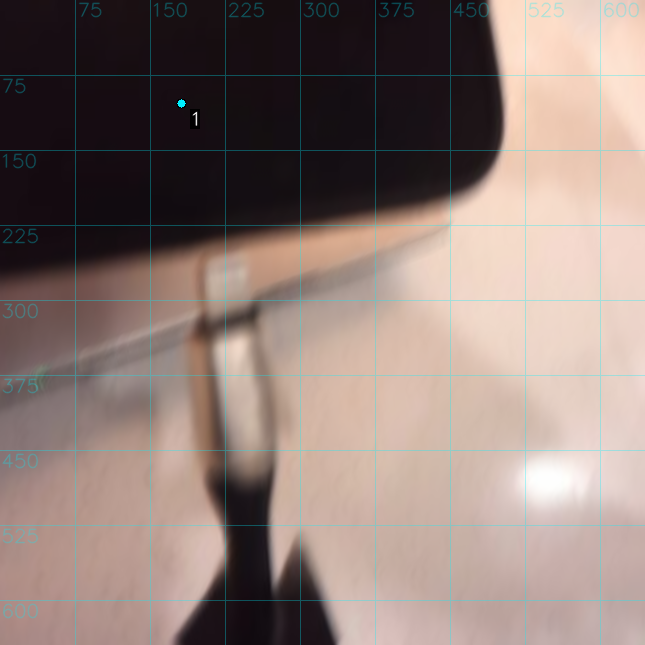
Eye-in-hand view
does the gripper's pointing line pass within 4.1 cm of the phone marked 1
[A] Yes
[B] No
B
